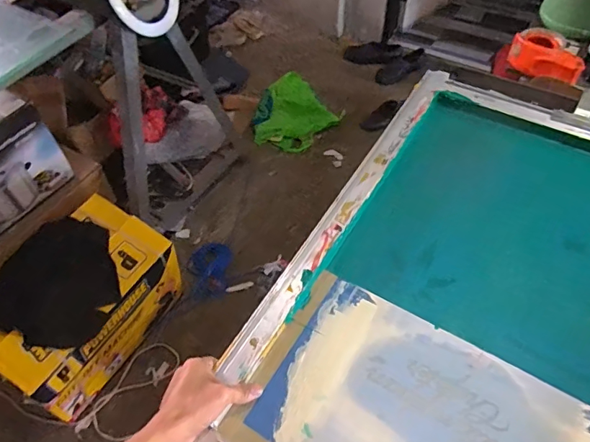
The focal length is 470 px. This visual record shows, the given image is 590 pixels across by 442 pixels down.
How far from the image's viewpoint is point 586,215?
0.74m

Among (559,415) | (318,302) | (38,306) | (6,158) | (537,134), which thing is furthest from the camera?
(6,158)

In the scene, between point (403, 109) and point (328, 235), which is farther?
point (403, 109)

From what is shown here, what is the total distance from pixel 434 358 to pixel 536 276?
20.9 centimetres

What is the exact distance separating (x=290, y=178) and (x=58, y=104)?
3.224ft

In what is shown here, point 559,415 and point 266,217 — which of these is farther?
point 266,217

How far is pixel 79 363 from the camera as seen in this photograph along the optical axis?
123.2 centimetres

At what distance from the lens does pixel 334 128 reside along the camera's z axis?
239.0 centimetres

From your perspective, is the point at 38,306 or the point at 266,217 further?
the point at 266,217

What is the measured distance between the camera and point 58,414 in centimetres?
132.6

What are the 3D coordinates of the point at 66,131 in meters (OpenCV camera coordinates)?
(-0.934, -0.367, 1.878)

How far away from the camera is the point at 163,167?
6.039ft

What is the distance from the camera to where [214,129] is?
2079 millimetres

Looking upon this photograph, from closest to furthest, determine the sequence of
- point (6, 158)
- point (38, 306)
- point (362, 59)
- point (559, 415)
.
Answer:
point (559, 415) < point (38, 306) < point (6, 158) < point (362, 59)

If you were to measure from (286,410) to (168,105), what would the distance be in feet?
5.65

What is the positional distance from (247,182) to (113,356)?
37.38 inches

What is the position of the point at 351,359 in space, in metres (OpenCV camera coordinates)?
(0.073, 0.180, 0.609)

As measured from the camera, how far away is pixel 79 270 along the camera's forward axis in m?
1.33

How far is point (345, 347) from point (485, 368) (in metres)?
0.17

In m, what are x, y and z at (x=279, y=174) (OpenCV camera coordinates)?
(-0.074, -0.211, 2.114)

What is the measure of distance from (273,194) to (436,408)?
150.8 cm

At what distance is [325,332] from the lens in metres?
0.63

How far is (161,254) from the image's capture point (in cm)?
138.7
